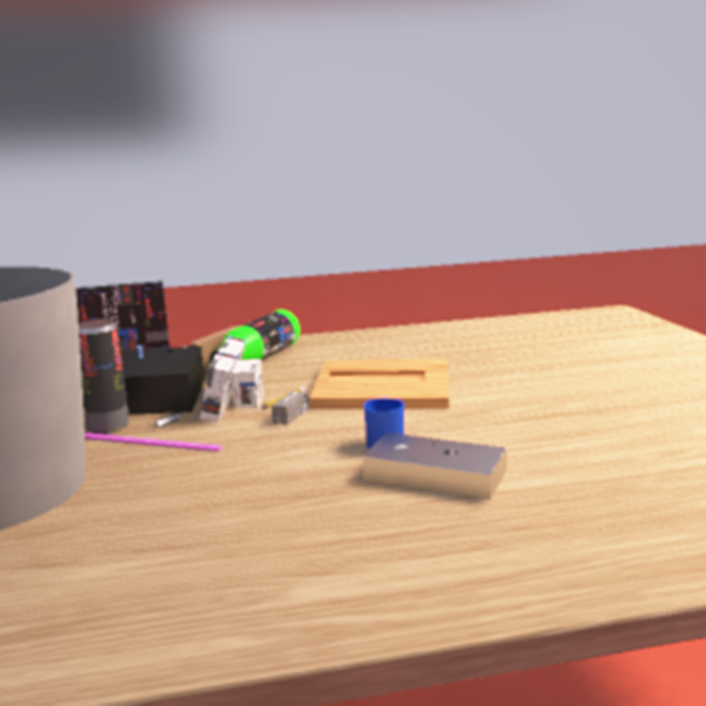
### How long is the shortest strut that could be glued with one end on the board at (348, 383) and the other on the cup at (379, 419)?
9cm.

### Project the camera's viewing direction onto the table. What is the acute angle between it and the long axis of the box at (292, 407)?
23 deg.

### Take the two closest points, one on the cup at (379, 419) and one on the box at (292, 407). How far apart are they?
11cm.

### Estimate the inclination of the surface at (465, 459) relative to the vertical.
89 deg.

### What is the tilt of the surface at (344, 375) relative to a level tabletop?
0 deg.

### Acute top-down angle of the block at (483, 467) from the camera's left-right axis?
23 deg.

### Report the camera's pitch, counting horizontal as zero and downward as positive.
16 deg.

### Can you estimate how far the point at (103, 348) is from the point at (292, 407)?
24cm.

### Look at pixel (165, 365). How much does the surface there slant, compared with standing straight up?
89 deg.

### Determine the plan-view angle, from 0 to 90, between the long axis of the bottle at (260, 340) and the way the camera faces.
26 deg.

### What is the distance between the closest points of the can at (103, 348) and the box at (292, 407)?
18cm.

